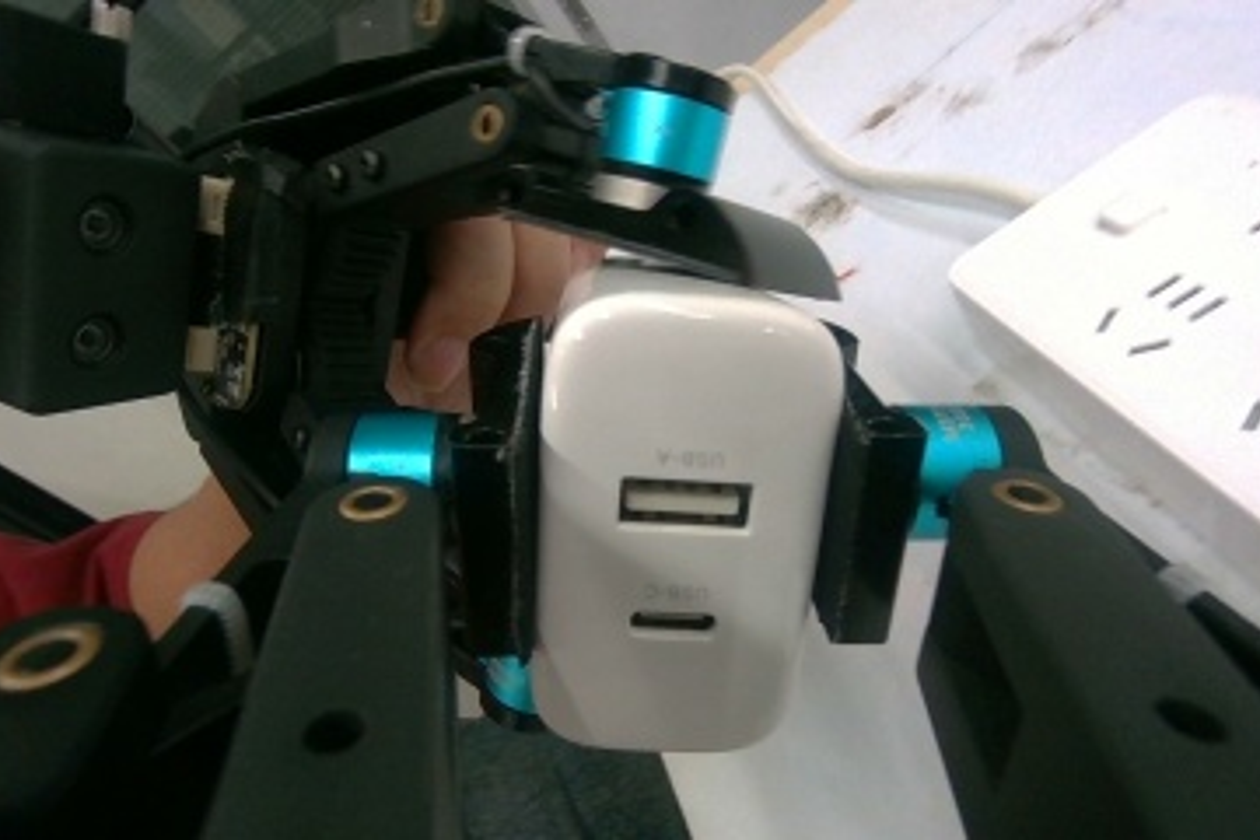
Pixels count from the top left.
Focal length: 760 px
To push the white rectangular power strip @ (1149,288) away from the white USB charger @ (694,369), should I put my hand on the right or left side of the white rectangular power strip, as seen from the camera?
Left
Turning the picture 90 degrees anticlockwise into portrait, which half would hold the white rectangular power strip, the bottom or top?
Top
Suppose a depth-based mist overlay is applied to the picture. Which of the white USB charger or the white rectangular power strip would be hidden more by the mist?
The white rectangular power strip
